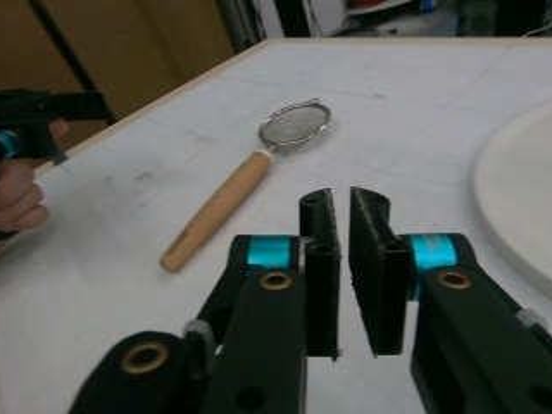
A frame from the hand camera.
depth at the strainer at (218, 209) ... 28 cm
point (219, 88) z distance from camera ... 55 cm
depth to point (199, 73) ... 206 cm
